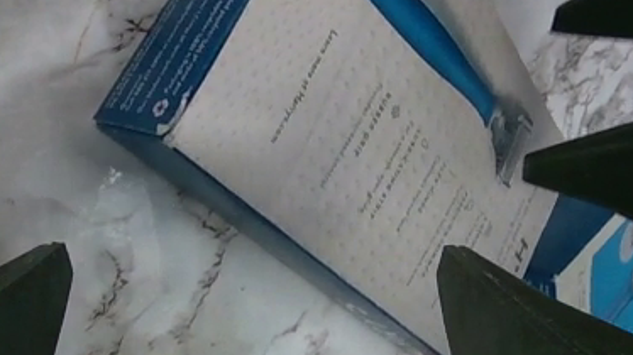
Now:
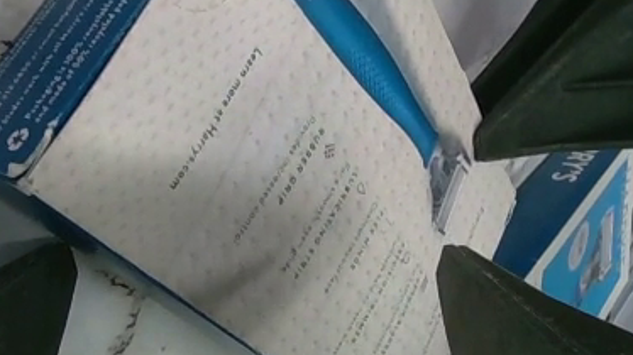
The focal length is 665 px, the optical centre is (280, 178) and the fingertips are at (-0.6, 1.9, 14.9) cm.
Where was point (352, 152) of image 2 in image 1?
[415, 112]
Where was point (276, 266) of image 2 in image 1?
[355, 207]
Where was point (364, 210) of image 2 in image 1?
[428, 162]
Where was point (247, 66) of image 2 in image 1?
[326, 45]
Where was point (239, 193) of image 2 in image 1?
[323, 146]
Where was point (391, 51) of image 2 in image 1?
[446, 26]
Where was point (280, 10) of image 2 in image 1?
out of view
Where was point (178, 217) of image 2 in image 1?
[278, 165]
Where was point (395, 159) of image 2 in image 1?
[455, 119]
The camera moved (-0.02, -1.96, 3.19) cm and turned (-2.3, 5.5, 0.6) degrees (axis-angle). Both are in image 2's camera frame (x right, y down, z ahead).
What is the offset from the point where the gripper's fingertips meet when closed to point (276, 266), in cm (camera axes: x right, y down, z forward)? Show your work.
Same point in image 1: (355, 207)
Lens distortion: small
Without the rotation = (355, 207) rotated by (2.3, -5.5, -0.6) degrees = (291, 180)
Disparity in y = 180 - 266 = -86 px
Pixels from centre = 180 - 178 = 2 px
Depth = (focal length * move down - pixels from centre * move ahead) / disparity = (665 * (-1.96) - 2 * 3.19) / (-86) = (-1303.4 - 6.38) / (-86) = -1309.78 / (-86) = 15.2 cm
Right of the camera = (x - centre x) * depth / focal length = (276 - 280) * 15.2 / 665 = -0.1 cm
Down from the camera = (y - centre y) * depth / focal length = (266 - 178) * 15.2 / 665 = 2.0 cm
Offset = (right, down, depth) - fingertips = (-0.1, 2.0, 15.2) - (-0.6, 1.9, 14.9) = (0.5, 0.1, 0.3) cm
Would the fingertips close on that exact spot? yes
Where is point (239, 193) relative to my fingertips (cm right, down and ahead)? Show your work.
Same point in image 1: (323, 146)
Lens distortion: small
Without the rotation = (323, 146) rotated by (2.3, -5.5, -0.6) degrees = (259, 119)
Disparity in y = 119 - 193 = -74 px
Pixels from centre = 119 - 178 = -59 px
Depth = (focal length * move down - pixels from centre * move ahead) / disparity = (665 * (-1.96) - (-59) * 3.19) / (-74) = (-1303.4 - (-188.21)) / (-74) = -1115.19 / (-74) = 15.1 cm
Right of the camera = (x - centre x) * depth / focal length = (239 - 280) * 15.1 / 665 = -0.9 cm
Down from the camera = (y - centre y) * depth / focal length = (193 - 178) * 15.1 / 665 = 0.3 cm
Offset = (right, down, depth) - fingertips = (-0.9, 0.3, 15.1) - (-0.6, 1.9, 14.9) = (-0.3, -1.6, 0.2) cm
Would the fingertips close on that exact spot? maybe
